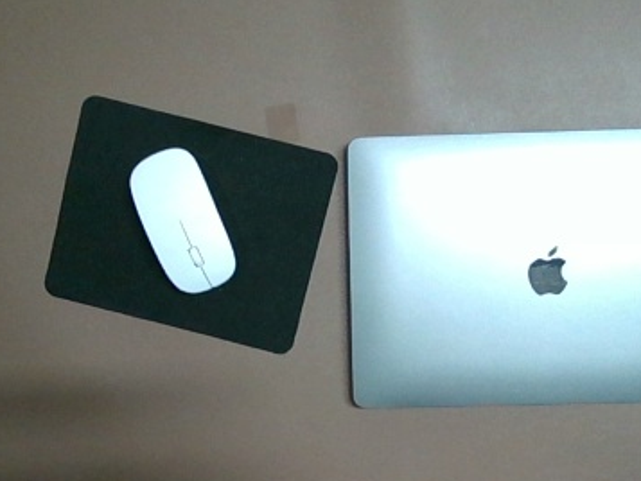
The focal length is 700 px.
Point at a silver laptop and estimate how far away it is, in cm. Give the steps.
Position in the image: (532, 266)
Endpoints: (546, 133), (552, 402)
Size in pixels = √((552 - 546)² + (402 - 133)²) = 269 px
Physical size ≈ 20.7 cm
Distance from the camera = focal length × physical size / size in pixels = 700 × 20.7 / 269 = 53.9 cm
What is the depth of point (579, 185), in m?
0.526
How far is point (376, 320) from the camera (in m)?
0.545
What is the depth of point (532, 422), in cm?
55.6
